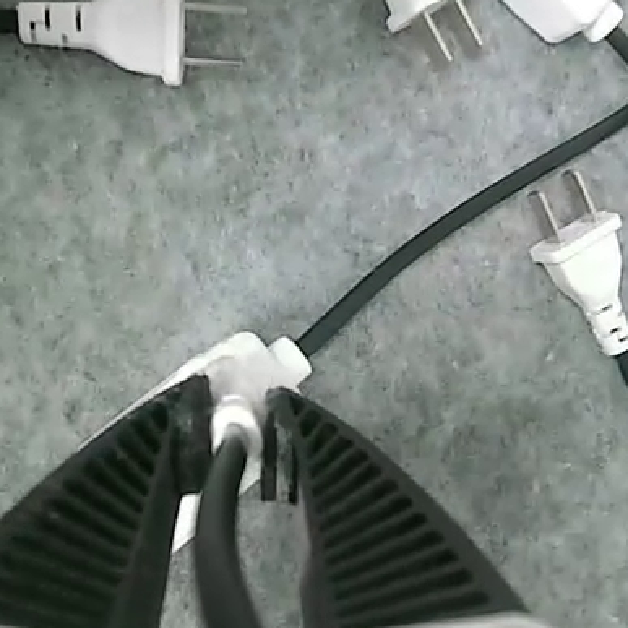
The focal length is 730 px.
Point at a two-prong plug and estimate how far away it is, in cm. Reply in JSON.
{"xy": [581, 255], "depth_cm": 20.0}
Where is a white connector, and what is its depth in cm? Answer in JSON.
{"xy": [133, 25], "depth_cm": 17.1}
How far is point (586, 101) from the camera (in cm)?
21.8
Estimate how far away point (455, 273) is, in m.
0.202
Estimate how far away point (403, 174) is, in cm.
20.0
